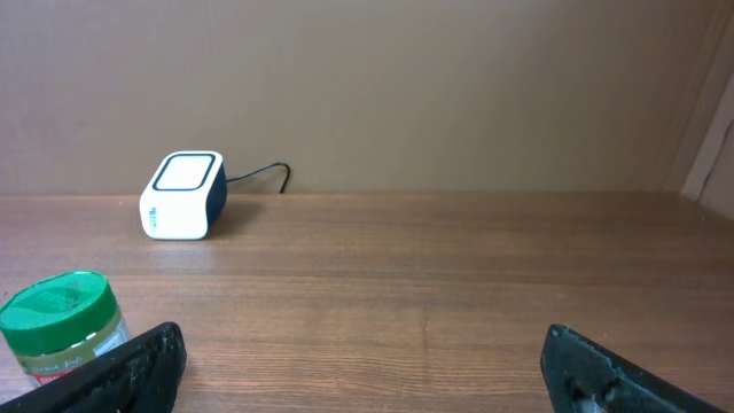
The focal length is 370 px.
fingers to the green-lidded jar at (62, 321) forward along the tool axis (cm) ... 12.1
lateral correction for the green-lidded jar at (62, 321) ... left
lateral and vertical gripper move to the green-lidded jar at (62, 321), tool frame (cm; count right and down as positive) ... (-20.5, 10.4)
